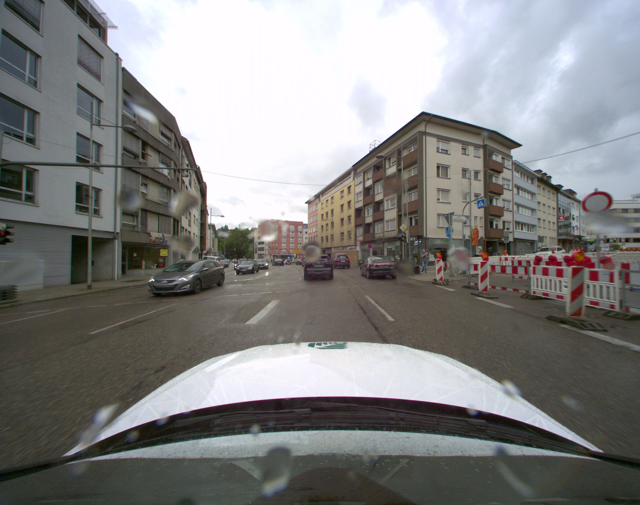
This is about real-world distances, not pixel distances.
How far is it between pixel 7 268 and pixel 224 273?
9.26 m

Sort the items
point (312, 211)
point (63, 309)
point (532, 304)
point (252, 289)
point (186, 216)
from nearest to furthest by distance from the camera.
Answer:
point (532, 304) < point (63, 309) < point (252, 289) < point (186, 216) < point (312, 211)

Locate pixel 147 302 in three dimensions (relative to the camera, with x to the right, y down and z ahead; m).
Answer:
(-6.35, 1.81, 8.58)

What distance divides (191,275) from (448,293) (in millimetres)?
10249

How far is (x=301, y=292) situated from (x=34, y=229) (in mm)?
14790

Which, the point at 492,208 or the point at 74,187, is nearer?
the point at 74,187

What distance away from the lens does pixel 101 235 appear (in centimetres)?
1639

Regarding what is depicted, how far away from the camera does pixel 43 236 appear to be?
12923mm

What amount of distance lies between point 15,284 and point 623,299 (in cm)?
2280

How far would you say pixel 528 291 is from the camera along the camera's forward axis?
7607 millimetres

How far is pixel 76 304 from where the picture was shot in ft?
28.3

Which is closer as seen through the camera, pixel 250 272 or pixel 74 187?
pixel 74 187

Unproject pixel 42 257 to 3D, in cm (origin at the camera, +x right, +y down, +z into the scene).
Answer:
(-1521, 32, 1290)

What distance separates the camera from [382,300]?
7.64 meters

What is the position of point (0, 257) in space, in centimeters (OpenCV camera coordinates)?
(-1514, 28, 1119)

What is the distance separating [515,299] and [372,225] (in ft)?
106

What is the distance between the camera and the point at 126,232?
18.3 m

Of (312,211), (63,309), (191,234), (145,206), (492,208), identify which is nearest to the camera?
(63,309)

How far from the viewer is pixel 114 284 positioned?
48.5 feet

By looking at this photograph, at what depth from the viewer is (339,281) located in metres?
13.6

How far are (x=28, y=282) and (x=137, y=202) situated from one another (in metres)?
9.44

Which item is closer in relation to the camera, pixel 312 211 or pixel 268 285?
pixel 268 285

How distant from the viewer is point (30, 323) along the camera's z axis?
5938 mm
